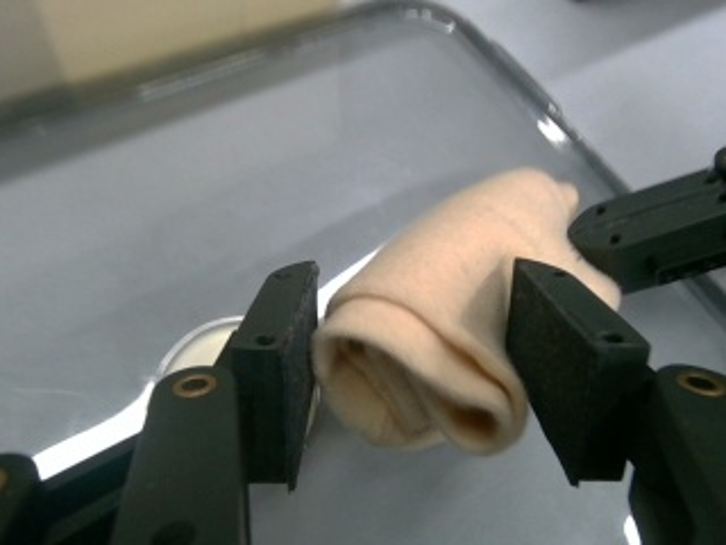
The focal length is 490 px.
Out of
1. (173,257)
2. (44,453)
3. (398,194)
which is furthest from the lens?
(398,194)

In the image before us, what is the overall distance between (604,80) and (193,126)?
0.553ft

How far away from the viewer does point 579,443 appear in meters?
0.07

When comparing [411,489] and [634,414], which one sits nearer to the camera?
[634,414]

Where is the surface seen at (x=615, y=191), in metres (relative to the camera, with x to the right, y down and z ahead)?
(0.092, -0.029, 0.178)

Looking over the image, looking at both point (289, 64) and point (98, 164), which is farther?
point (289, 64)

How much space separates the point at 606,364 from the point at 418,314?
2.8cm

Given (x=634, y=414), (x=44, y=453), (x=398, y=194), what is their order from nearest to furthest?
(x=634, y=414) → (x=44, y=453) → (x=398, y=194)

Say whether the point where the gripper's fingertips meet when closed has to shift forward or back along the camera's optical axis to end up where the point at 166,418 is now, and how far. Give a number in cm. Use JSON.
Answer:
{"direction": "back", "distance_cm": 5.6}

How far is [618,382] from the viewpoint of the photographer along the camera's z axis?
0.06 meters

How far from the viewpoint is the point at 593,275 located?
126 mm

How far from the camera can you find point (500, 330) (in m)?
0.09

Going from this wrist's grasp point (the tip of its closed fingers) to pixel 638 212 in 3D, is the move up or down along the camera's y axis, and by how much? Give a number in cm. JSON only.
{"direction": "up", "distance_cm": 2.4}

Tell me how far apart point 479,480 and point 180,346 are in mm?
82

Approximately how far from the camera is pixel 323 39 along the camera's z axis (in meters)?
0.18

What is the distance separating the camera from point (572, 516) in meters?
0.12

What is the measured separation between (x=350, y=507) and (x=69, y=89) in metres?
0.14

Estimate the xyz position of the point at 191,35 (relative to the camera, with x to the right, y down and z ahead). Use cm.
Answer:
(-5.3, -7.3, 15.1)

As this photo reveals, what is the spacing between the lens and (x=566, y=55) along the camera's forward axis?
20.9 cm

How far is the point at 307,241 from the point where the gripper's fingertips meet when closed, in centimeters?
4.1

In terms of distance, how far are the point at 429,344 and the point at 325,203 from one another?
0.08 metres

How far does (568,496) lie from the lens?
0.418 feet

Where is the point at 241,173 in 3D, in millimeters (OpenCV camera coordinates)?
(-36, -29, 146)

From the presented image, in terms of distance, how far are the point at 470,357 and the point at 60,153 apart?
0.407 ft

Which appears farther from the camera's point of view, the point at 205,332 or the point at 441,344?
the point at 205,332

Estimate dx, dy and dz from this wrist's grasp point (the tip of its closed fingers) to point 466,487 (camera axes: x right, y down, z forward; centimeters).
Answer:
(1.6, 4.6, 0.9)

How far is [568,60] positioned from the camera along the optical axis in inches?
8.19
